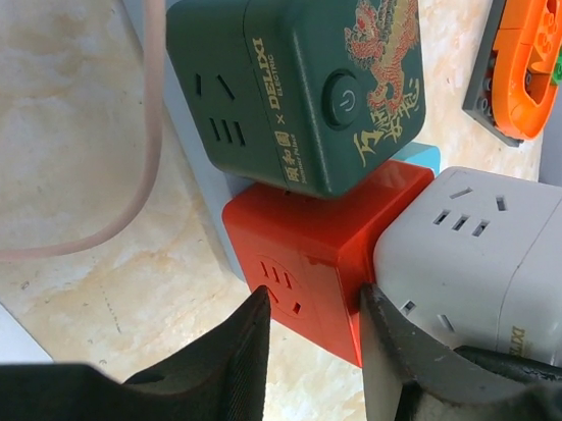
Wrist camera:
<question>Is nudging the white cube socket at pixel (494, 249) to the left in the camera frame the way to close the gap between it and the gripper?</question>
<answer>yes</answer>
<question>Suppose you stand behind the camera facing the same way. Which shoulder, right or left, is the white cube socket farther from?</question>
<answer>left</answer>
